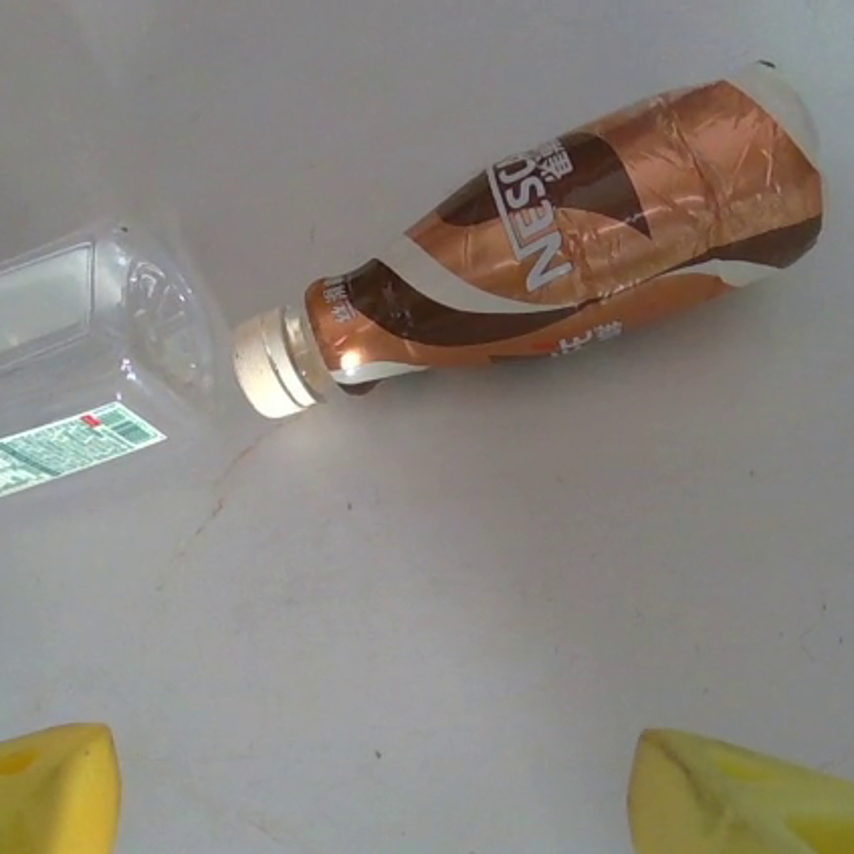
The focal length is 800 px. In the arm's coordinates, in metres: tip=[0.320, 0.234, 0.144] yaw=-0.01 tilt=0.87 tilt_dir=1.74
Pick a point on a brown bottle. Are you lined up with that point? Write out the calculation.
Brown bottle: pixel (675, 200)
Going straight down, the gripper lands at: (473, 788)
Offset right in the picture ≈ 0.061 m
Offset up in the picture ≈ 0.135 m
Picture right, in the arm's axes = (cos(yaw), sin(yaw)) = (cos(-0.01), sin(-0.01)) = (1.000, -0.010)
Picture up, in the arm's axes = (-sin(yaw), cos(yaw)) = (0.010, 1.000)
Move = offset right × picture right + offset up × picture up = 0.061 × (1.000, -0.010) + 0.135 × (0.010, 1.000) = (0.062, 0.134) m
Goal = tip + move = (0.320, 0.234) + (0.062, 0.134) = (0.382, 0.368) m
Length of the move = √(0.062² + 0.134²) = 0.148 m
Lined up (within 0.02 m)? 0.148 ≥ 0.02, so no
